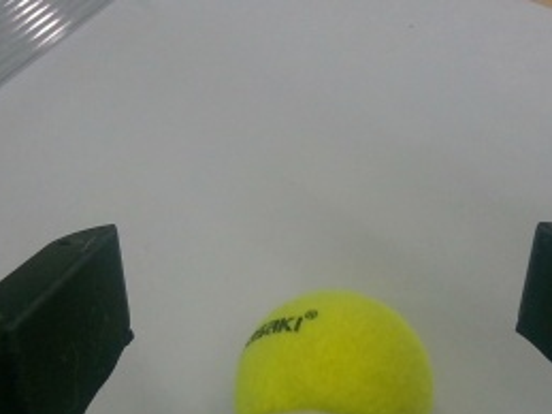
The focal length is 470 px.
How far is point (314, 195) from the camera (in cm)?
23.4
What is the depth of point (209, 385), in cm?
20.0
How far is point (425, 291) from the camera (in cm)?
20.3
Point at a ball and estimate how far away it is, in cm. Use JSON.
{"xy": [333, 389], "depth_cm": 12.9}
